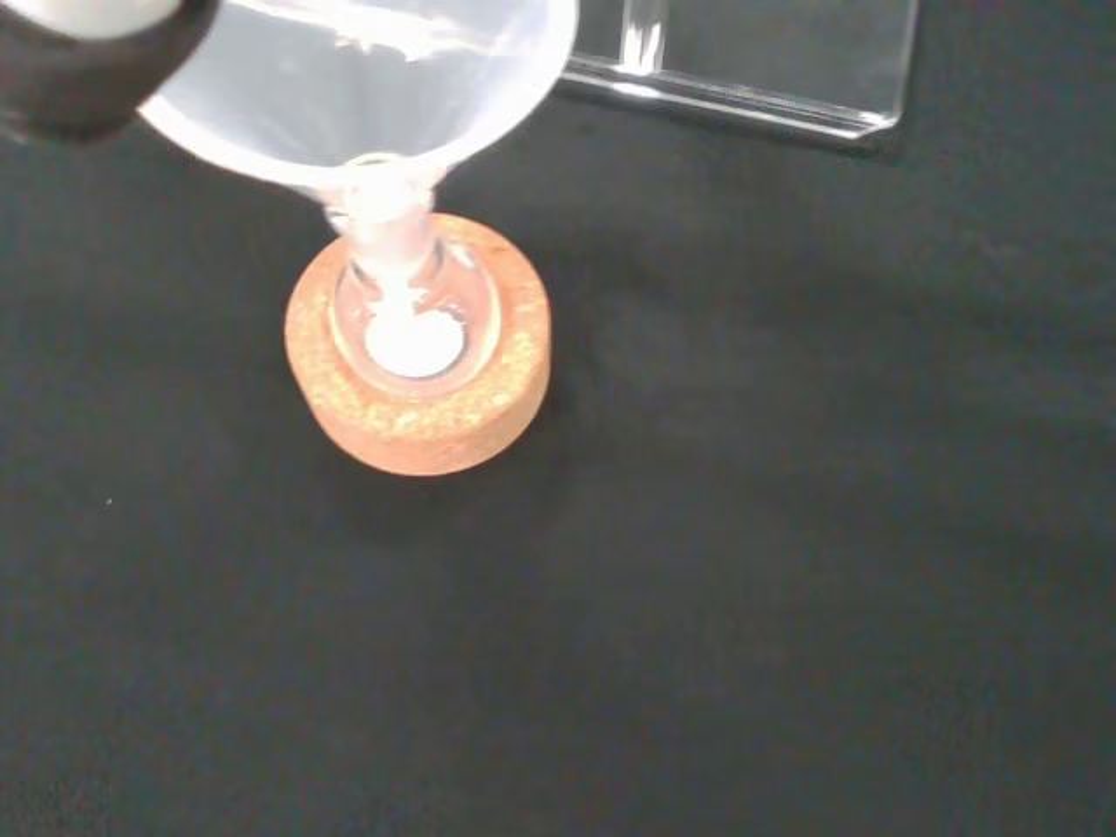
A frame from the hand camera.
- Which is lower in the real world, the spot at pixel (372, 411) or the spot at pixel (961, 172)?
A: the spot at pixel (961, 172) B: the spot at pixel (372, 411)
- A
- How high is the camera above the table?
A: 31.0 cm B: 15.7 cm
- A
